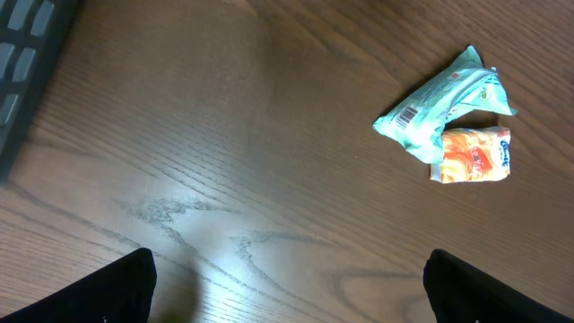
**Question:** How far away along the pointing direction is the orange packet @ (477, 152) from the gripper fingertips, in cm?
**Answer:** That'd be 19.5 cm.

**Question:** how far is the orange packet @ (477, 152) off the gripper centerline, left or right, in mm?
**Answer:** 189 mm right or so.

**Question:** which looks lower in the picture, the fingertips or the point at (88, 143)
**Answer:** The fingertips are lower in the picture.

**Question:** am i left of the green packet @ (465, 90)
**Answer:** yes

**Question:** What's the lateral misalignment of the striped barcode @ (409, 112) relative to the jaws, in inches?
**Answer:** Looks like 4.5 in right.

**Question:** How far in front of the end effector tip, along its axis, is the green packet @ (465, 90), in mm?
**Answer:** I'd say 193 mm.

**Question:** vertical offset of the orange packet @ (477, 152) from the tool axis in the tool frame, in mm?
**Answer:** Shift 46 mm down.

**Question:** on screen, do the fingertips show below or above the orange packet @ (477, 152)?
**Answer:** In the picture, the fingertips are below the orange packet @ (477, 152).

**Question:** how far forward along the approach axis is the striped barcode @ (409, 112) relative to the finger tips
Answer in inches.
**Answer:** Approximately 7.9 in.

